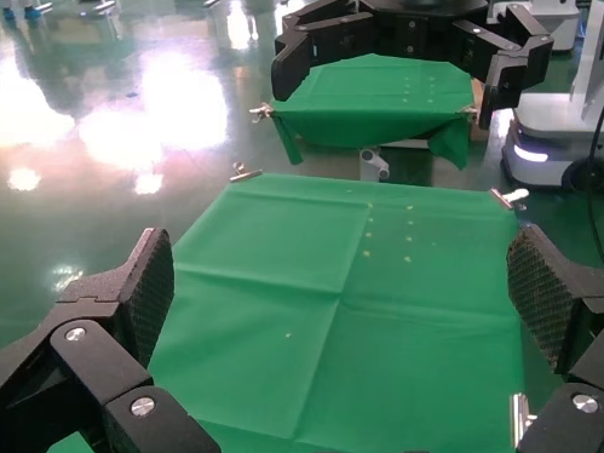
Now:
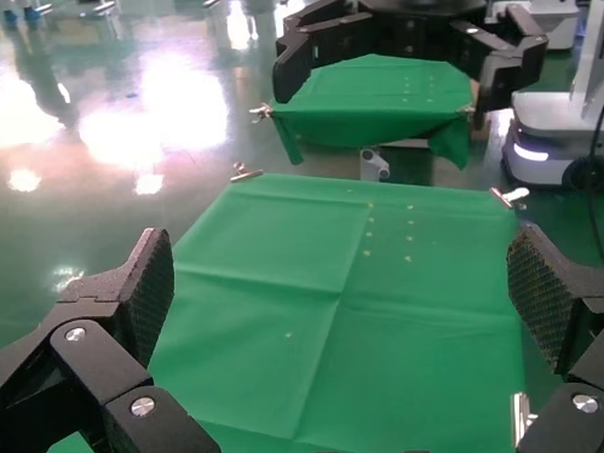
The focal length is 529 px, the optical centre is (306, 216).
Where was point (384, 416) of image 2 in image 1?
[383, 416]
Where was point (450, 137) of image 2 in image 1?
[450, 138]
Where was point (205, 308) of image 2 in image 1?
[204, 307]
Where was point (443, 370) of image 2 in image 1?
[443, 370]
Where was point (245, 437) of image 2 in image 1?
[244, 437]
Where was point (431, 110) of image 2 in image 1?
[431, 111]
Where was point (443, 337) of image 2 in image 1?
[443, 337]
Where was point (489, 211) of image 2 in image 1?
[489, 212]
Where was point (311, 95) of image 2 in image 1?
[311, 94]
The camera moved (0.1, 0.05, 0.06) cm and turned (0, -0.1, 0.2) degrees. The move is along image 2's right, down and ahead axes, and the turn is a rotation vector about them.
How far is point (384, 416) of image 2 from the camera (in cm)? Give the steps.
Match in image 1: (383, 416)
Lens distortion: small
With the camera's turn undone = (383, 416) rotated by (0, 0.1, -0.2) degrees = (385, 416)
Disparity in x = 385 − 384 = 1 px, too small to triangulate
Estimated depth ≈ 65.1 cm
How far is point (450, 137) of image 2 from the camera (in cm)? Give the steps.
Match in image 1: (450, 138)
Lens distortion: small
With the camera's turn undone = (450, 138) rotated by (0, 0.1, -0.2) degrees = (451, 137)
Disparity in x = 451 − 450 = 1 px, too small to triangulate
Estimated depth ≈ 158.7 cm
